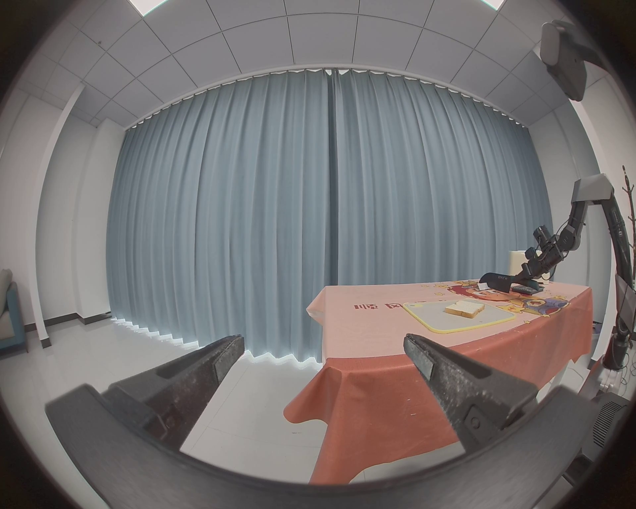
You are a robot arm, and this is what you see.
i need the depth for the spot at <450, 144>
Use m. About 1.093m from the camera.
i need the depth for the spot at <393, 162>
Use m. About 1.125m from the camera.
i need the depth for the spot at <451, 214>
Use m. About 1.055m from the camera.
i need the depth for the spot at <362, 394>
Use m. About 0.184m from the camera.
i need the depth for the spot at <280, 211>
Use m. About 1.148m from the camera.
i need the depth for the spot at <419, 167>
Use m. About 1.108m from the camera.
